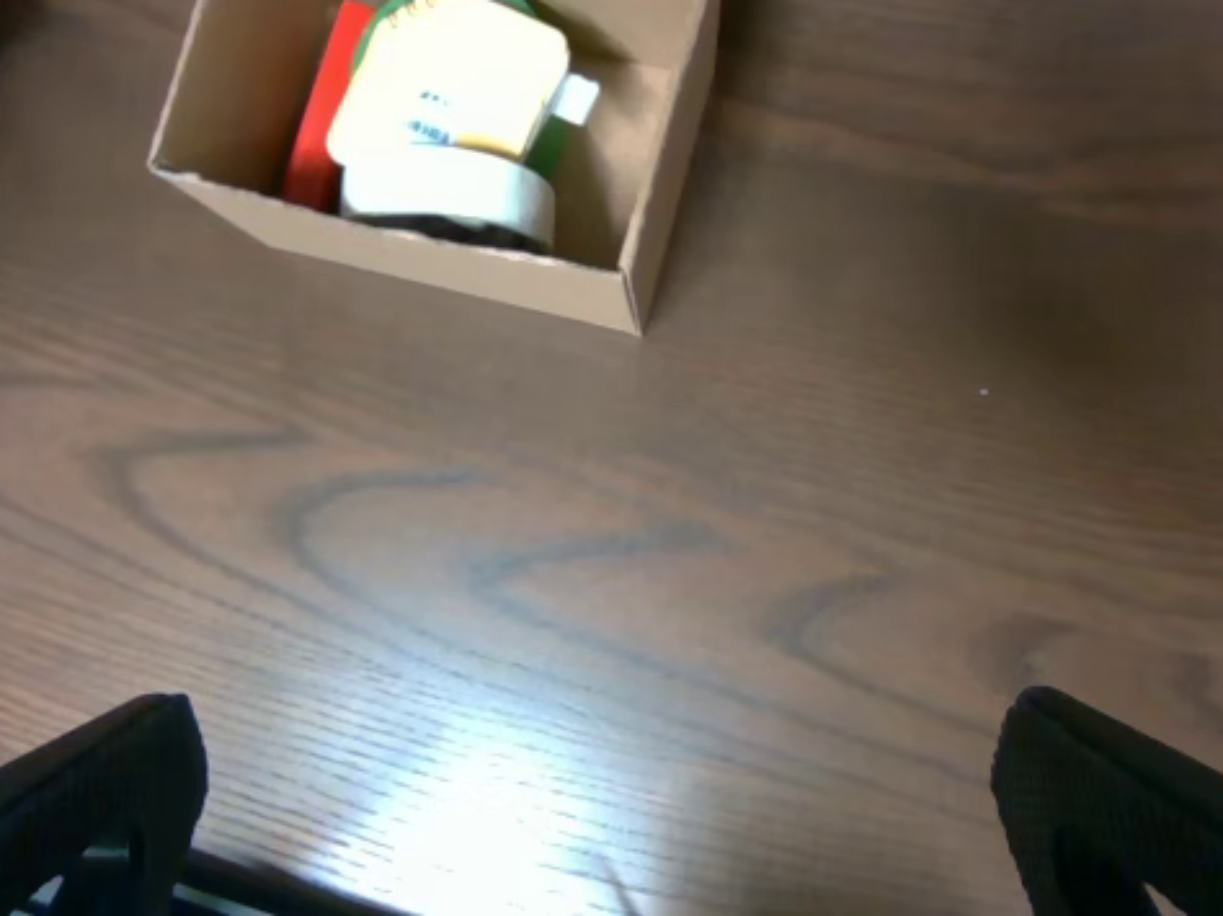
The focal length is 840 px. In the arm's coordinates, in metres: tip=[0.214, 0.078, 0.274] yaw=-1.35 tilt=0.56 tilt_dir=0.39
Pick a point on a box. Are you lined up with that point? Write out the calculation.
Box: pixel (638, 29)
Going straight down, the gripper lands at: (662, 604)
Offset right in the image ≈ -0.010 m
Offset up in the image ≈ 0.258 m
Image right, in the arm's axes = (cos(yaw), sin(yaw)) = (cos(-1.35), sin(-1.35)) = (0.219, -0.976)
Image up, in the arm's axes = (-sin(yaw), cos(yaw)) = (0.976, 0.219)
Move = offset right × image right + offset up × image up = -0.010 × (0.219, -0.976) + 0.258 × (0.976, 0.219) = (0.250, 0.066) m
Goal = tip + move = (0.214, 0.078) + (0.250, 0.066) = (0.464, 0.144) m
Distance to move = √(0.250² + 0.066²) = 0.259 m
Lined up (within 0.02 m)? 0.259 ≥ 0.02, so no
